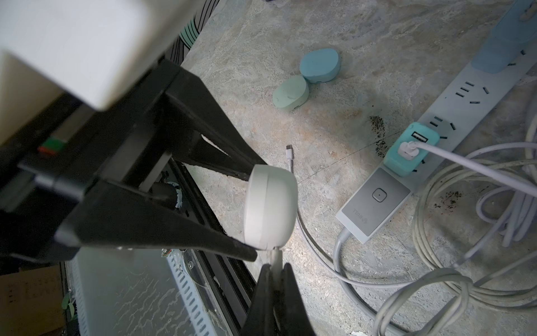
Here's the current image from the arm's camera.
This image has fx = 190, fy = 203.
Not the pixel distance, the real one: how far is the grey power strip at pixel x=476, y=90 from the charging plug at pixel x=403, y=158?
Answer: 4.4 in.
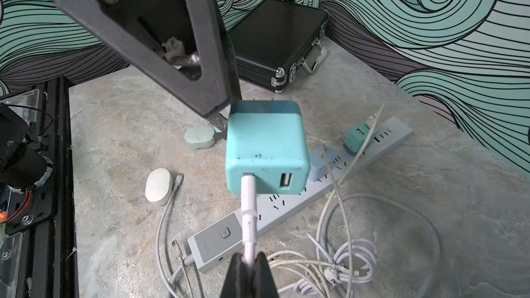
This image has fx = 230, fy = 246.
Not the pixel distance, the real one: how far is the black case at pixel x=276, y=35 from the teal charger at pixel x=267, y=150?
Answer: 21.5 in.
